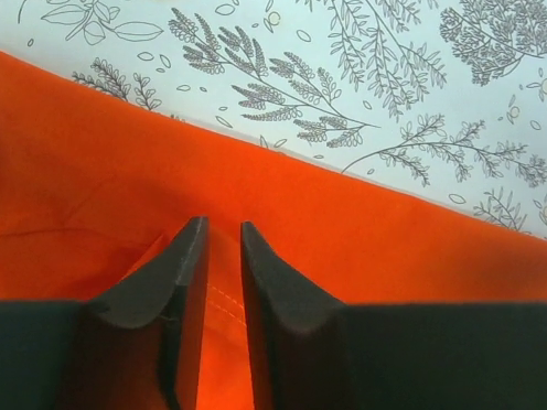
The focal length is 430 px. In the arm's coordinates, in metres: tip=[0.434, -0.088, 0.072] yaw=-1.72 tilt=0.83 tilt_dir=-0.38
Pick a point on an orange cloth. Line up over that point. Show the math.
Orange cloth: at (33, 185)
Going straight down, the gripper lands at: (196, 210)
Error right in the image ≈ -0.068 m
Error up in the image ≈ 0.012 m
Image right, in the arm's axes = (cos(yaw), sin(yaw)) = (cos(-1.72), sin(-1.72)) = (-0.149, -0.989)
Image up, in the arm's axes = (-sin(yaw), cos(yaw)) = (0.989, -0.149)
Move = error right × image right + error up × image up = -0.068 × (-0.149, -0.989) + 0.012 × (0.989, -0.149) = (0.022, 0.065) m
Goal = tip + move = (0.434, -0.088) + (0.022, 0.065) = (0.456, -0.023) m
Distance to move = √(0.022² + 0.065²) = 0.069 m
Lined up before moving (within 0.02 m)? 0.069 ≥ 0.02, so no
